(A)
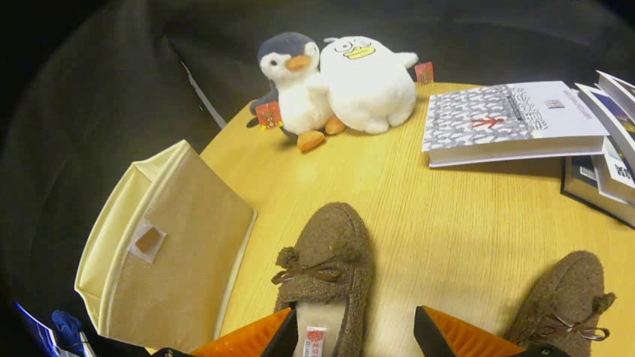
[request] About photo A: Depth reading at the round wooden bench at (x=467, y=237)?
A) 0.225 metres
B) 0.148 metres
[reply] A
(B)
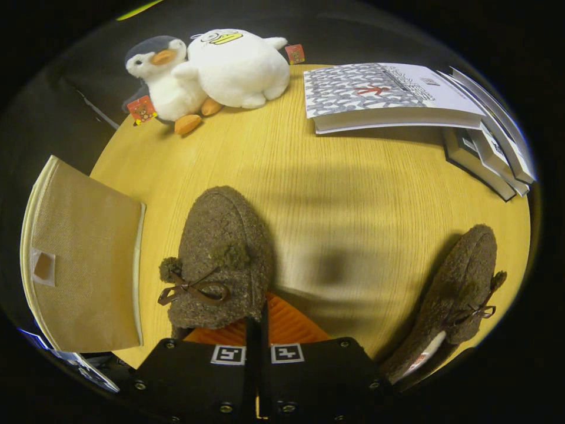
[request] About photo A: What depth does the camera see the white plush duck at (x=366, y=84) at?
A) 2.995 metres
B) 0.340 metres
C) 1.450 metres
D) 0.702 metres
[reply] B
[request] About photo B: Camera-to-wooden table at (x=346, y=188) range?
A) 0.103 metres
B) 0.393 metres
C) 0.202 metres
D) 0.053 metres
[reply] C
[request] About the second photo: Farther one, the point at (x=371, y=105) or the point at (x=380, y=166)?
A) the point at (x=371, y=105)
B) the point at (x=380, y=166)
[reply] B
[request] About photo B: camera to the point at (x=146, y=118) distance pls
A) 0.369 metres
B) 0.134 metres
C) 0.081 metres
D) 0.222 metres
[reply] D
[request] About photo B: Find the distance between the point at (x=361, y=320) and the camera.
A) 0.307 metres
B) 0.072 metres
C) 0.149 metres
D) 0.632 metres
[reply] C
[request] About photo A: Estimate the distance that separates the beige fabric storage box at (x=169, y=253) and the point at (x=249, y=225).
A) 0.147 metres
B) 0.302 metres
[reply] A
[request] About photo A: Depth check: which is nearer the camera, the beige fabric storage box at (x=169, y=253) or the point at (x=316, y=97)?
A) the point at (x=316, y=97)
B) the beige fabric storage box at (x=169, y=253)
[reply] B
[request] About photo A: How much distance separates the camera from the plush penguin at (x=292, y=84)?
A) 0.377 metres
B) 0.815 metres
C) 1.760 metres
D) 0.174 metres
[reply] A
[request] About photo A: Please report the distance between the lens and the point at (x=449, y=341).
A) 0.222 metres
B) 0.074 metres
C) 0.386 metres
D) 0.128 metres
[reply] B
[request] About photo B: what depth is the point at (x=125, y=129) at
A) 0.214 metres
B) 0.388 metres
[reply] B
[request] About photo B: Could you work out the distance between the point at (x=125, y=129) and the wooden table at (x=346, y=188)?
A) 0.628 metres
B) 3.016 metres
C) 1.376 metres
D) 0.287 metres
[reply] A
